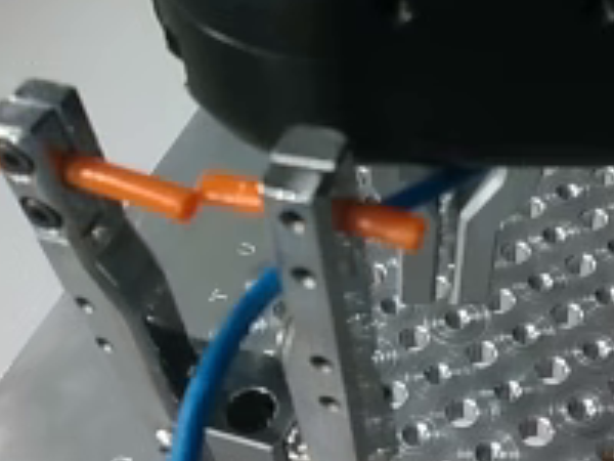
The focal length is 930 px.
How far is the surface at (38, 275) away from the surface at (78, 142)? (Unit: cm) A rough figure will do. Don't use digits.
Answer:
One hundred thirty-two centimetres.
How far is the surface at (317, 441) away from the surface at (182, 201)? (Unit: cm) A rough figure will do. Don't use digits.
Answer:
Three centimetres.
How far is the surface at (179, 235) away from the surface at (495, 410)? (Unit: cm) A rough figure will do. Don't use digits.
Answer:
Twelve centimetres.
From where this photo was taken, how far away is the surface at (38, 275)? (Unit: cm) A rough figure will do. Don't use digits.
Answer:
One hundred thirty-six centimetres.
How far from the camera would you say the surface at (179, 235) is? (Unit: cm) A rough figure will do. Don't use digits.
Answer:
Thirty-one centimetres.
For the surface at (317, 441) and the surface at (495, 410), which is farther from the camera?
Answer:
The surface at (495, 410).
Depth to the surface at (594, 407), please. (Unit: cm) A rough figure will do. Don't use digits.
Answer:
Twenty-five centimetres.
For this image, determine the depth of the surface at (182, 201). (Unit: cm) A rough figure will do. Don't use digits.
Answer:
Eight centimetres.
